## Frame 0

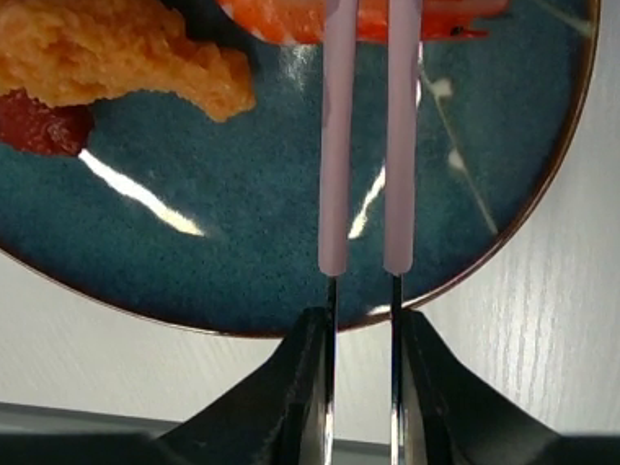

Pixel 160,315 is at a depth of 23.2 centimeters.
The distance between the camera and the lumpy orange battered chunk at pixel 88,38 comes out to 15.4 centimeters.
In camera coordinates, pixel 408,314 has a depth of 13.5 centimeters.
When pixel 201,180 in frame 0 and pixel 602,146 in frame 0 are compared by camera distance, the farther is pixel 201,180 in frame 0.
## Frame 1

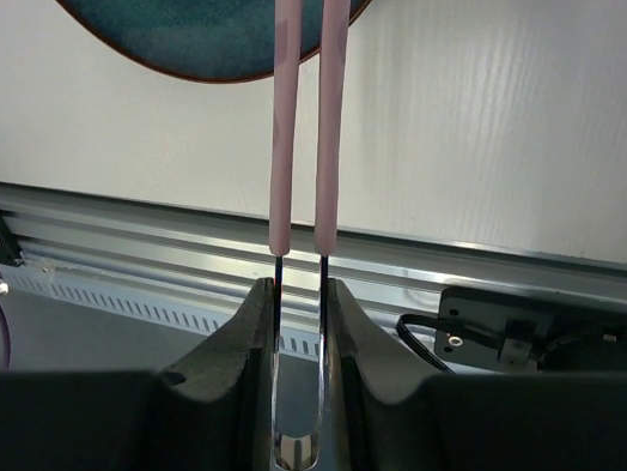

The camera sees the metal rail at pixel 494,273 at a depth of 29.6 centimeters.
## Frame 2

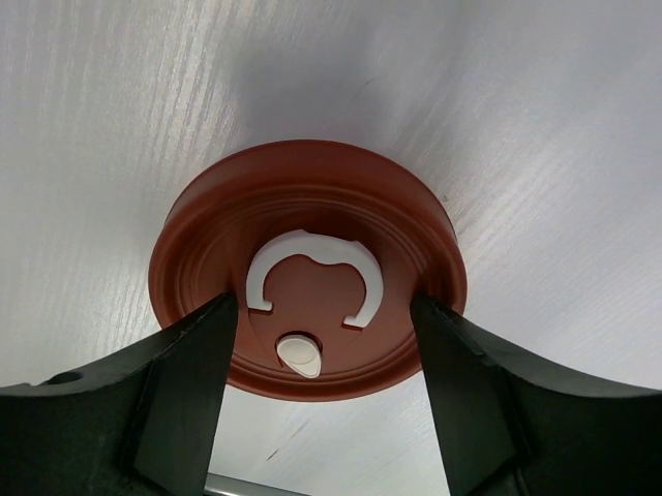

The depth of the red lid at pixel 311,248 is 12.7 centimeters.
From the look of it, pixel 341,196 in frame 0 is 13.9 centimeters from the camera.
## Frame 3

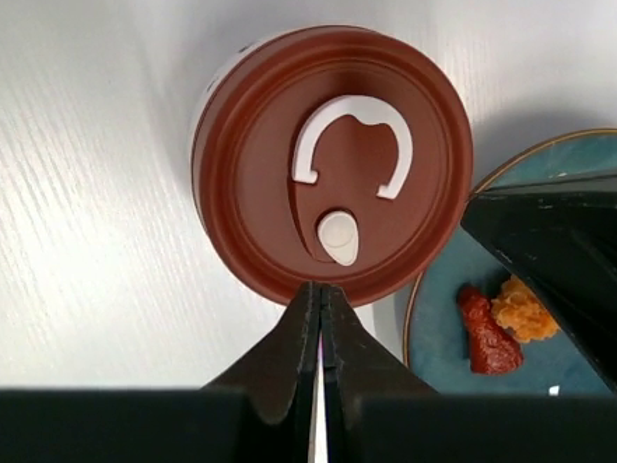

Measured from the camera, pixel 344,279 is 22.8 centimeters away.
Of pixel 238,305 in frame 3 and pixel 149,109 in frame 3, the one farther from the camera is pixel 238,305 in frame 3.
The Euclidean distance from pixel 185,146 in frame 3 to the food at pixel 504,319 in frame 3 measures 19.5 centimeters.
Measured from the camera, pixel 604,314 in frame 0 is 21.7 centimeters away.
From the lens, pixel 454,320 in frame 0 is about 23.8 centimeters away.
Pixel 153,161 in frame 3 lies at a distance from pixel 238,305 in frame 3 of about 8.8 centimeters.
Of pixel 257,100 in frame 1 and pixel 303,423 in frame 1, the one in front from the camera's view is pixel 257,100 in frame 1.
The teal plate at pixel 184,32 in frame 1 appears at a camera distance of 23.9 centimeters.
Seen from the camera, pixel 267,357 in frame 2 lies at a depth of 16.0 centimeters.
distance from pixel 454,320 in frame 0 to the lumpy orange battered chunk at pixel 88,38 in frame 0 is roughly 15.6 centimeters
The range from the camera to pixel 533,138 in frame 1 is 23.6 centimeters.
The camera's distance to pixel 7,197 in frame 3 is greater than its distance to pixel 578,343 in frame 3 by 10.5 centimeters.
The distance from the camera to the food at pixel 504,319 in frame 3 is 30.2 centimeters.
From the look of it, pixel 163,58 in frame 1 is 24.4 centimeters from the camera.
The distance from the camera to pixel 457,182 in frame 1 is 26.6 centimeters.
